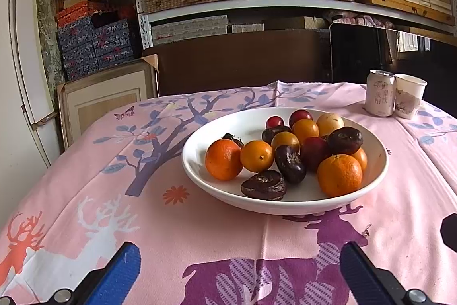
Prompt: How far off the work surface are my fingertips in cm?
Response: 7.0 cm.

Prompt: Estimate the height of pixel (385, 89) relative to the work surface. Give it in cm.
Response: 5.7 cm.

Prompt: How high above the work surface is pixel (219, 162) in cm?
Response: 3.6 cm.

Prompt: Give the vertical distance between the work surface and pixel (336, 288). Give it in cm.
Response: 0.0 cm.

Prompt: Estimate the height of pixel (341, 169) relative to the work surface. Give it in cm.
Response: 4.5 cm.

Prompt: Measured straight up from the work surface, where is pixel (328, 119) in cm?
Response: 3.6 cm.

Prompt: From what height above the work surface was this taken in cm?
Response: 17.5 cm.

